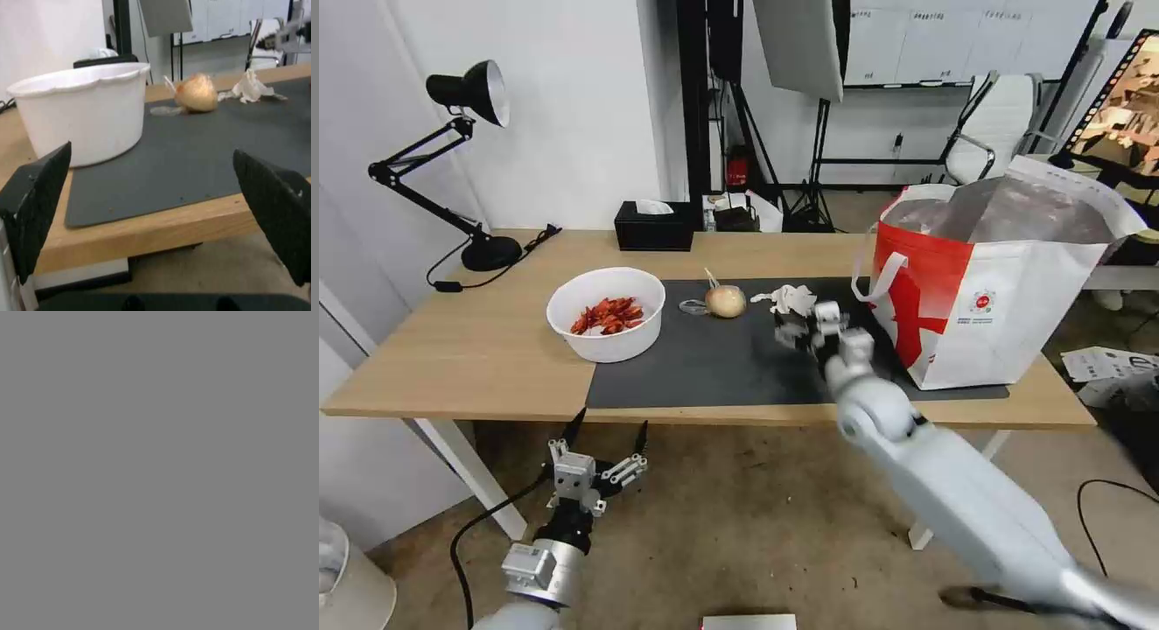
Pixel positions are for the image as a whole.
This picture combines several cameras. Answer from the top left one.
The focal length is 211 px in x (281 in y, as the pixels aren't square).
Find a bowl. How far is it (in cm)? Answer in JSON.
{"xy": [83, 112], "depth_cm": 27.3}
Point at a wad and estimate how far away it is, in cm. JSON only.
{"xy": [250, 87], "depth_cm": 48.7}
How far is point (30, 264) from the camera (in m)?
0.09
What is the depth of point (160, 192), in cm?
24.5
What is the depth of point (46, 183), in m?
0.10
